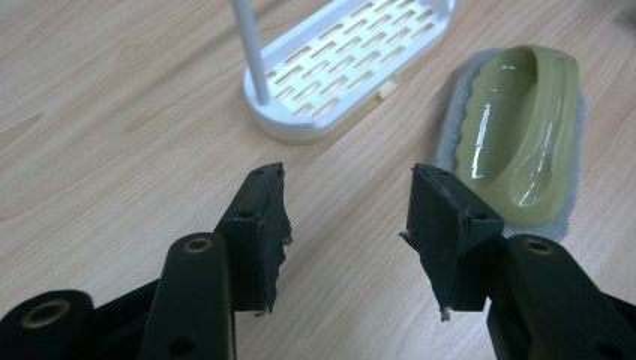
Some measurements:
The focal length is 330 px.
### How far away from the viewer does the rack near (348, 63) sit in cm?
22.7 centimetres

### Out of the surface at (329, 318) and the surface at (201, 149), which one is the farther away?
The surface at (201, 149)

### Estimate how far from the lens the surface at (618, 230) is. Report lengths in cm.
19.3 centimetres

